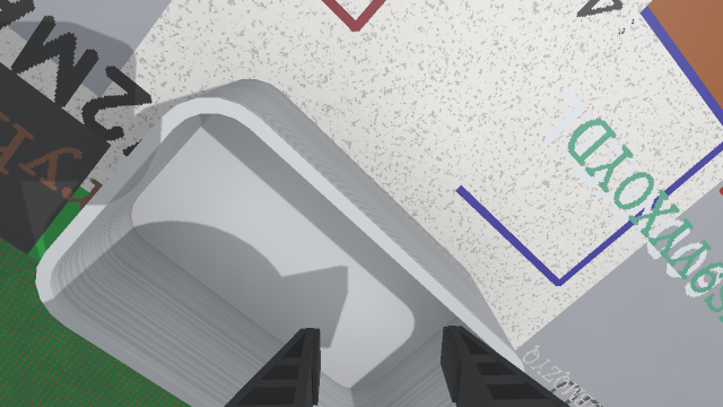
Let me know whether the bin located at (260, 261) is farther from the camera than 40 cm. no
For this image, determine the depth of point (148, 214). about 16.8 cm
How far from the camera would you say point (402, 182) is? about 17.3 cm
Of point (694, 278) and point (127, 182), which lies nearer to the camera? point (127, 182)
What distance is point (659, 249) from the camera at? about 19.1 cm
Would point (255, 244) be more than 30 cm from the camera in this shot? no
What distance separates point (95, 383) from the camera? about 110.4 cm
